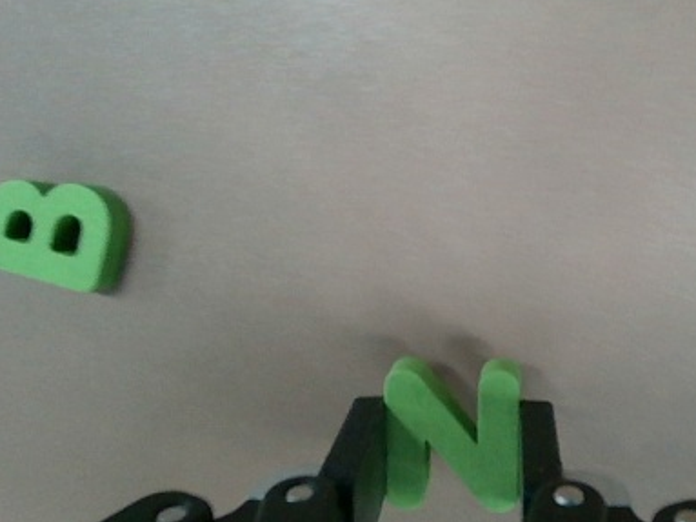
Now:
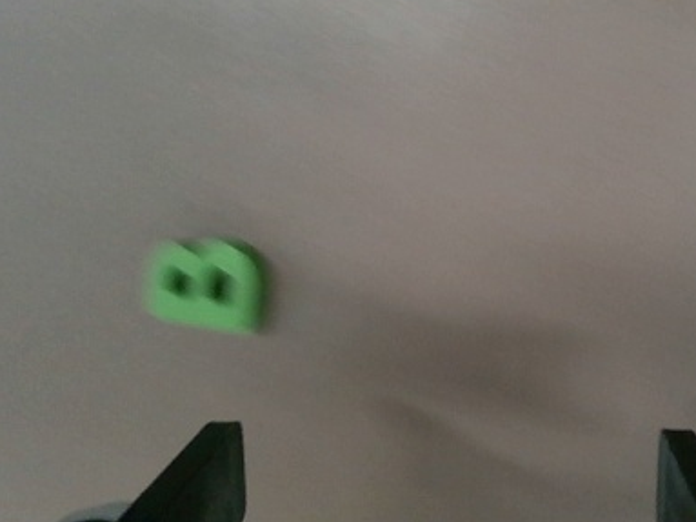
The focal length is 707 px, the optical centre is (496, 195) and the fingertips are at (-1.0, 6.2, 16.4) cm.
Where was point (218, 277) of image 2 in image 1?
[67, 224]
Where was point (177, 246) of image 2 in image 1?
[29, 186]
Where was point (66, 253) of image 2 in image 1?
out of view
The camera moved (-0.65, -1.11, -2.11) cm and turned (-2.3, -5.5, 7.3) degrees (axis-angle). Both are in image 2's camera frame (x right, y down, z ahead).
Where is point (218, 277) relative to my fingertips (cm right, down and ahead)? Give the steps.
Same point in image 1: (67, 224)
Lens distortion: small
Without the rotation = (67, 224) rotated by (2.3, 5.5, -7.3) degrees = (161, 242)
Shift in x = 161 − 218 = -57 px
Pixels from centre = 161 − 496 = -335 px
Depth = (focal length × move right − pixels from centre × move ahead) ÷ shift = (707 × (-0.65) − (-335) × (-2.11)) ÷ (-57) = (-459.55 − 706.85) ÷ (-57) = -1166.4 ÷ (-57) = 20.5 cm
Right of the camera = (x − centre x) × depth ÷ focal length = (218 − 496) × 20.5 ÷ 707 = -8.1 cm
Down from the camera = (y − centre y) × depth ÷ focal length = (277 − 195) × 20.5 ÷ 707 = 2.4 cm
Offset = (right, down, depth) − fingertips = (-8.1, 2.4, 20.5) − (-1.0, 6.2, 16.4) = (-7.1, -3.8, 4.1) cm
Would closing now pinch that exact spot? no
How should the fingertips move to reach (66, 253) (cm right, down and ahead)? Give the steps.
Same point in image 1: out of view, so can't triangulate
Depth ≈ 20.9 cm
Right of the camera ≈ -12.9 cm
Down from the camera ≈ 1.7 cm
Offset = (right, down, depth) − fingertips = (-12.9, 1.7, 20.9) − (-1.0, 6.2, 16.4) = (-11.9, -4.5, 4.5) cm
Would closing now pinch that exact spot? no
